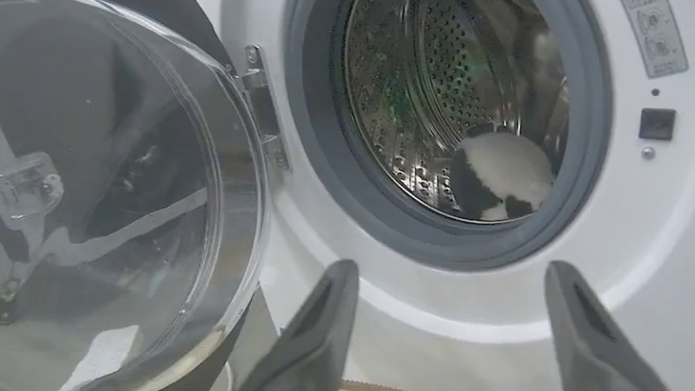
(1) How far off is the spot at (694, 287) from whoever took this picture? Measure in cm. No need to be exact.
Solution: Roughly 31 cm from the viewpoint.
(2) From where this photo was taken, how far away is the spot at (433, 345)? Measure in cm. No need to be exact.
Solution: 53 cm or so.
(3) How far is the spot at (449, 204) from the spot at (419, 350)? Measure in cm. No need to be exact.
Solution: Just about 22 cm.
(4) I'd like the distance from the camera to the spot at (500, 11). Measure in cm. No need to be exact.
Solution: Around 73 cm.
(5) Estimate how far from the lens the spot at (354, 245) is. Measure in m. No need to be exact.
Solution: It's 0.58 m away.
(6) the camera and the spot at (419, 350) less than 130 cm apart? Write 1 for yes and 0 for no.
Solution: 1
